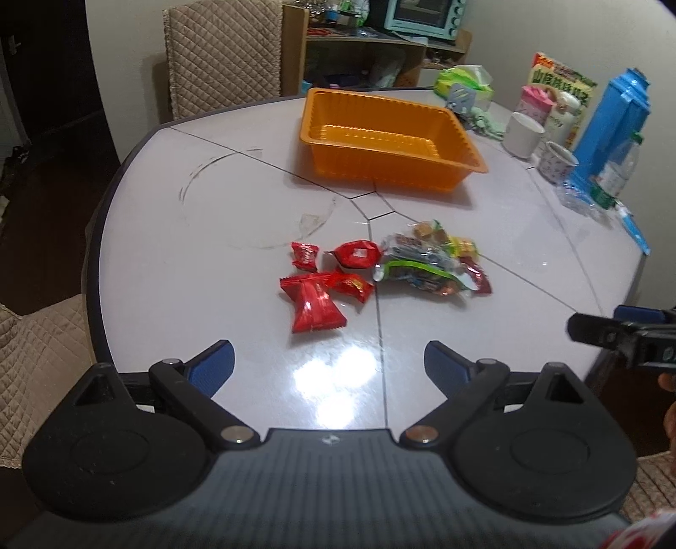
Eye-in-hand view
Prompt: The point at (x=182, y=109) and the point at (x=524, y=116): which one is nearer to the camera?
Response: The point at (x=524, y=116)

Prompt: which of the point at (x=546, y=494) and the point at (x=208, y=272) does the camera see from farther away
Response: The point at (x=208, y=272)

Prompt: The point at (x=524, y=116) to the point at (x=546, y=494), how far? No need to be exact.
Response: 78 cm

